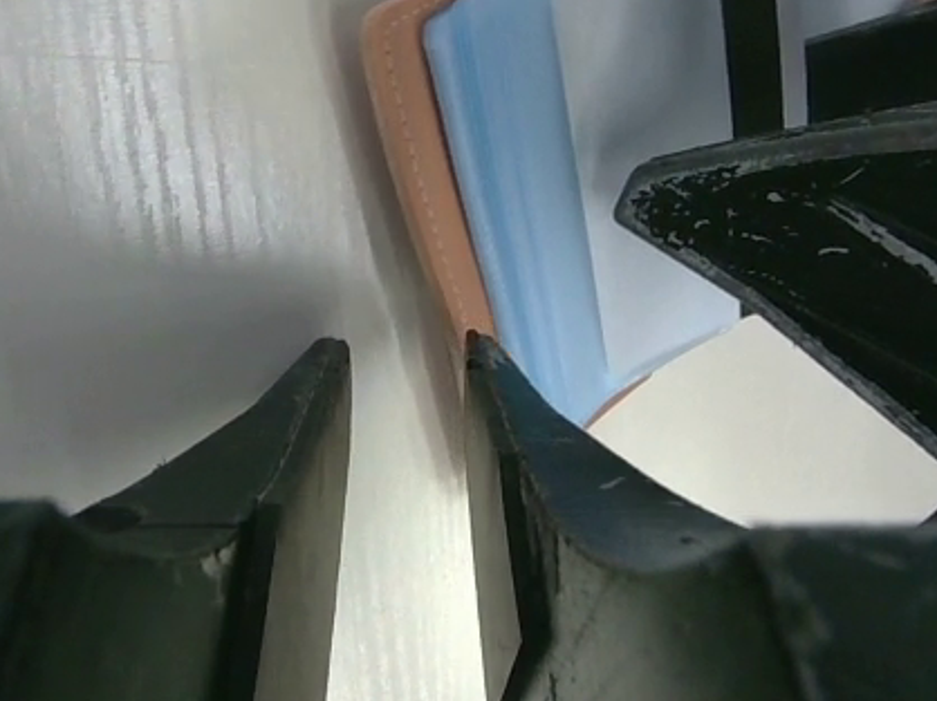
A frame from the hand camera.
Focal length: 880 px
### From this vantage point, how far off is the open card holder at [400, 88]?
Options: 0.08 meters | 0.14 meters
0.14 meters

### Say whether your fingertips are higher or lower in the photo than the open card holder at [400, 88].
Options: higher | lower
lower

